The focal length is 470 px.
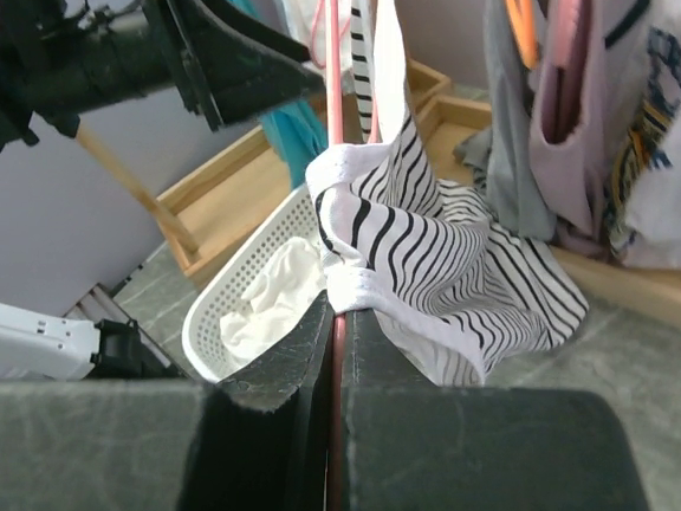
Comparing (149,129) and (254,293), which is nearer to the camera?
(254,293)

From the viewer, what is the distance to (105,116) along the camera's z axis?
0.782 metres

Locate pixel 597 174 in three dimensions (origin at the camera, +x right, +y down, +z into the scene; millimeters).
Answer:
(265, -83, 464)

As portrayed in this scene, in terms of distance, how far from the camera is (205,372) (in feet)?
1.933

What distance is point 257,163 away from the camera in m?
0.933

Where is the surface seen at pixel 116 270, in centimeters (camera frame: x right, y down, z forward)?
(-43.0, 2.8, 90.7)

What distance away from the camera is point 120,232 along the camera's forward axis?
88.0 cm

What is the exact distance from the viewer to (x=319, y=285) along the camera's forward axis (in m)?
0.664

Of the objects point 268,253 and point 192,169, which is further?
point 192,169

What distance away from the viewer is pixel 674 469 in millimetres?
443

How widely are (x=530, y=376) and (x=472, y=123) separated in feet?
1.445

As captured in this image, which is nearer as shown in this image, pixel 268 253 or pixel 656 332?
pixel 656 332

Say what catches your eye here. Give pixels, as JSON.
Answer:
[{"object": "pink wire hanger", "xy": [329, 57]}]

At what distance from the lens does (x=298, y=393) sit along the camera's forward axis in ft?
0.227

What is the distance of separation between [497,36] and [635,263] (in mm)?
323

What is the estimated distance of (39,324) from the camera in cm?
53.7

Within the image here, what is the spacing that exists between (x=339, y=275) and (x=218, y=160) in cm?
83.8

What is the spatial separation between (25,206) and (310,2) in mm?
570
